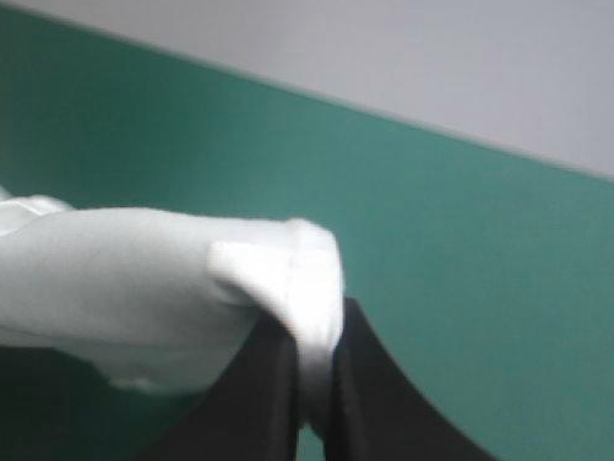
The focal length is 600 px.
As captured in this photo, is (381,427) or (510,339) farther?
(510,339)

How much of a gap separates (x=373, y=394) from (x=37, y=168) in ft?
1.969

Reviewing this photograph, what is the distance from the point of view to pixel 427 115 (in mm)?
744

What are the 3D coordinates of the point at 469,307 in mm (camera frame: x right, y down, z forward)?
(160, 75, 606)

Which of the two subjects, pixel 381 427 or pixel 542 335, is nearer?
pixel 381 427

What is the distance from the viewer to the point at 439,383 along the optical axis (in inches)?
22.08

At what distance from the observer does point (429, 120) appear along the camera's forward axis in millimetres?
741

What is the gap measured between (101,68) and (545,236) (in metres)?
0.541

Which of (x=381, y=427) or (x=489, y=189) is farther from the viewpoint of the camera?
(x=489, y=189)

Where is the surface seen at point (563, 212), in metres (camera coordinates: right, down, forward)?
(0.291, -0.021, 0.693)

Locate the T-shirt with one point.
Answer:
[159, 283]

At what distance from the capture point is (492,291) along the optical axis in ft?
2.034

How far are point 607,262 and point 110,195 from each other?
1.729ft

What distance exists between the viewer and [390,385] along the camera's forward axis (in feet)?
0.291

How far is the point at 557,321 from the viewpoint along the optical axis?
0.613 metres

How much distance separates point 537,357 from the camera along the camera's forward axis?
589 mm

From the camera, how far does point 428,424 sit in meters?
0.078

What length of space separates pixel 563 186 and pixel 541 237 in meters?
0.088
